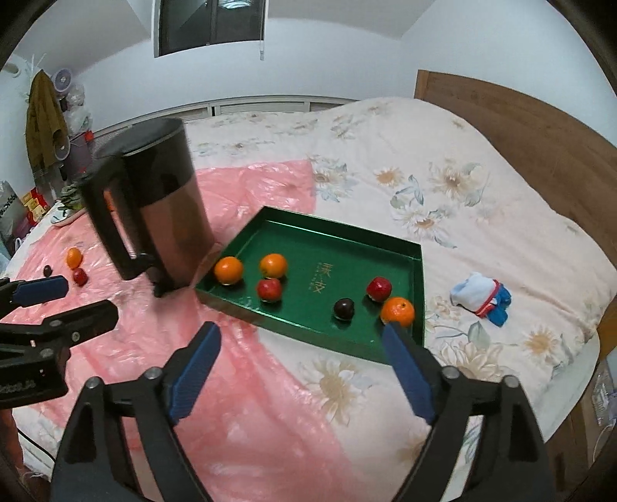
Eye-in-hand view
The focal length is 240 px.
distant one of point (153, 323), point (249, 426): point (153, 323)
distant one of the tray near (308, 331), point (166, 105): point (166, 105)
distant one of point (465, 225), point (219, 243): point (465, 225)
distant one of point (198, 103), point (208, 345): point (198, 103)
